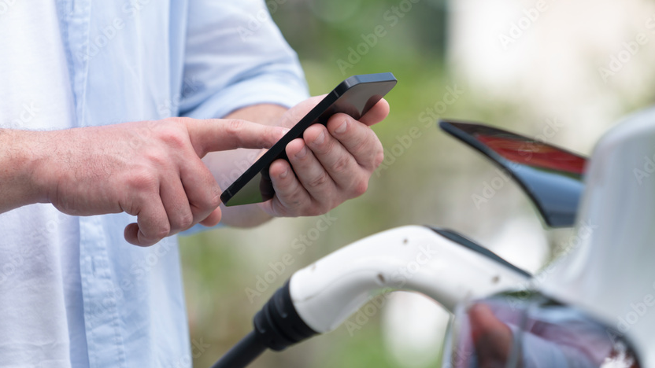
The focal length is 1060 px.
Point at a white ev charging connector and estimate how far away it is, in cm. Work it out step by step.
Location: (398, 270)
Edge pixels: (290, 289), (526, 273)
Span in pixels = √((526 − 290)² + (289 − 273)²) = 237 px
Physical span ≈ 16.7 cm
Distance from the camera = focal length × physical span / span in pixels = 1060 × 16.7 / 237 = 74.7 cm
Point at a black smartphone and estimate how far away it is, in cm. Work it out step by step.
Location: (331, 104)
Edge pixels: (222, 202), (390, 73)
Span in pixels = √((390 − 222)² + (202 − 73)²) = 212 px
Physical span ≈ 16.7 cm
Distance from the camera = focal length × physical span / span in pixels = 1060 × 16.7 / 212 = 83.5 cm
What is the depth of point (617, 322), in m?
0.602
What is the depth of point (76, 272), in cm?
98.7
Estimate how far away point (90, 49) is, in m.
0.988
